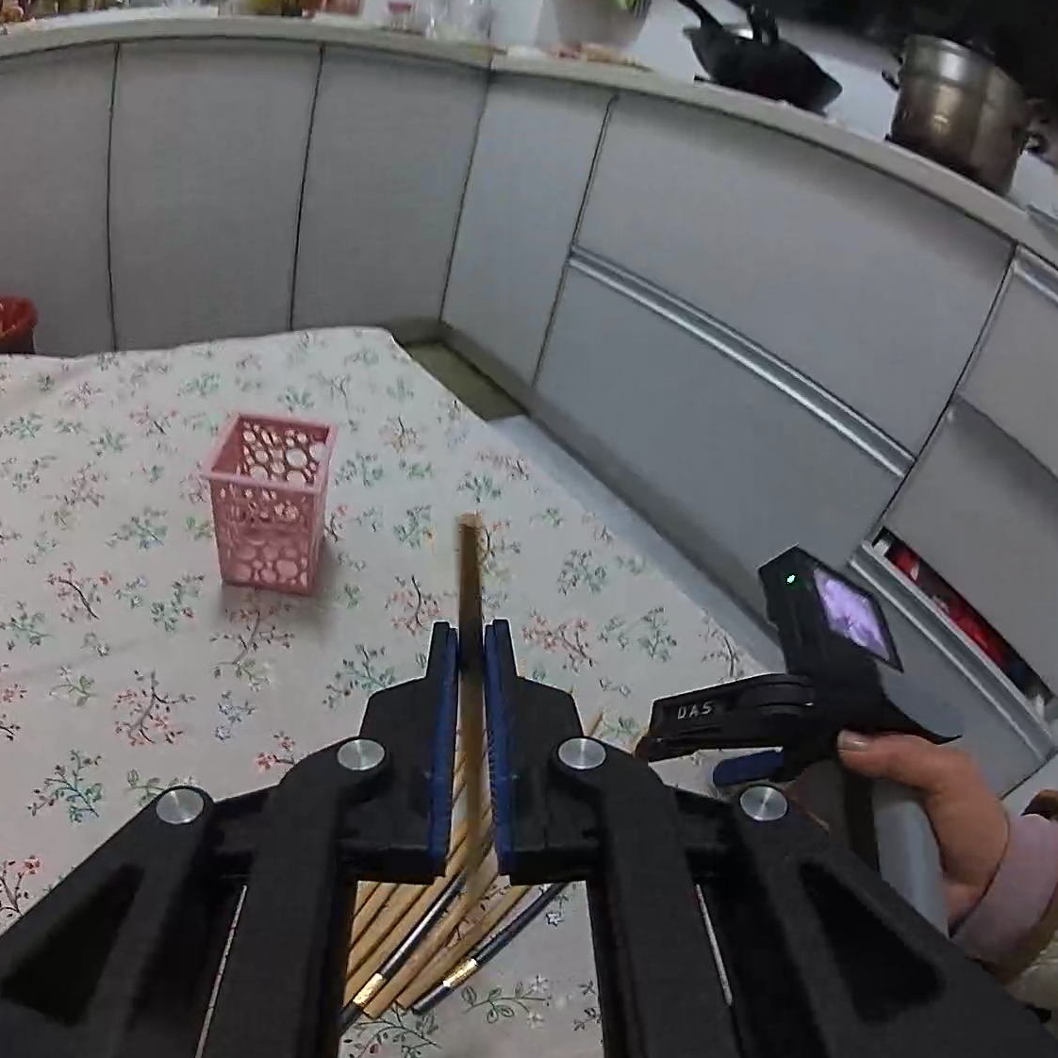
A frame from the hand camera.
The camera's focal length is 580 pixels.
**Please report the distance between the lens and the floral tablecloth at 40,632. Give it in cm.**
31.2 cm or so.

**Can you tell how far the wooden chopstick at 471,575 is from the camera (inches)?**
Close to 5.1 in.

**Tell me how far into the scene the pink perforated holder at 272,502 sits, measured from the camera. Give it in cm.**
I'd estimate 34.6 cm.

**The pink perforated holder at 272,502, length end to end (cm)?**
Looks like 12.4 cm.

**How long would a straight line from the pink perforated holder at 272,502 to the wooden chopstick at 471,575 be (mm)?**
About 250 mm.

